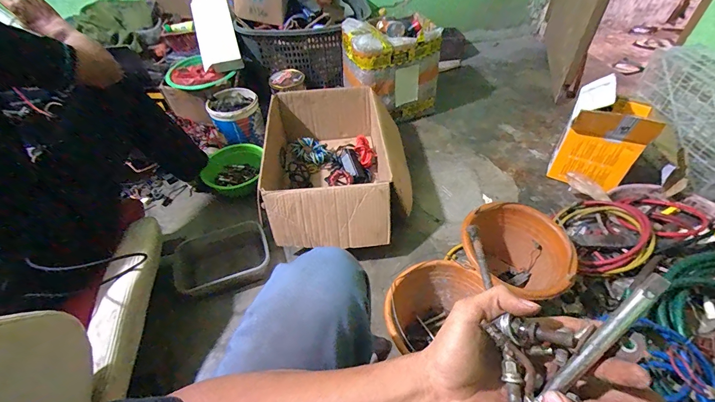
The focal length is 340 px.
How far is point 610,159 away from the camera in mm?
992

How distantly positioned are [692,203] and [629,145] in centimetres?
26.6

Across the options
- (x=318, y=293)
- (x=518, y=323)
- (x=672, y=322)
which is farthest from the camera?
(x=672, y=322)

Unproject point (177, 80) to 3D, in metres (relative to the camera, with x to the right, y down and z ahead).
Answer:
(-0.654, -0.437, 1.235)

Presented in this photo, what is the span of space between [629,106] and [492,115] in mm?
455

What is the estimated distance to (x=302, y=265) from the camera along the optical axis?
1.219 ft

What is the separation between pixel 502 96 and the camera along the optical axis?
57.77 inches

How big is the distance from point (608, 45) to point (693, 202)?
1.291 meters

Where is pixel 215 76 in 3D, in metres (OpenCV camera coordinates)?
(-0.537, -0.471, 1.280)

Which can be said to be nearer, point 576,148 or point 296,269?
point 296,269

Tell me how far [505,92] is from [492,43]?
473 mm

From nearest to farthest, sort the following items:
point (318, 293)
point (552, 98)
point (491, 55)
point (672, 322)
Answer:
1. point (318, 293)
2. point (672, 322)
3. point (552, 98)
4. point (491, 55)

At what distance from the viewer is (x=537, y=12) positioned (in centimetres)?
176.5

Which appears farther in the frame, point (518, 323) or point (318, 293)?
point (318, 293)

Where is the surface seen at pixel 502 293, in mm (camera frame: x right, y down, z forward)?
(116, 73, 270)

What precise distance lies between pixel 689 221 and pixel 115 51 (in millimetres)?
1908

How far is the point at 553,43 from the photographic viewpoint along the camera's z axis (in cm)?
160.3

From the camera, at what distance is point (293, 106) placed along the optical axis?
3.999ft

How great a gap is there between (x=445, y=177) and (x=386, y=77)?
15.98 inches

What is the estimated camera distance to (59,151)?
1012mm

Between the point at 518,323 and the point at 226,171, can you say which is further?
the point at 226,171

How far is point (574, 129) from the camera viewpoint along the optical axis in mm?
970

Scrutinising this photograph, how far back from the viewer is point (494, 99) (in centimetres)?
145.4
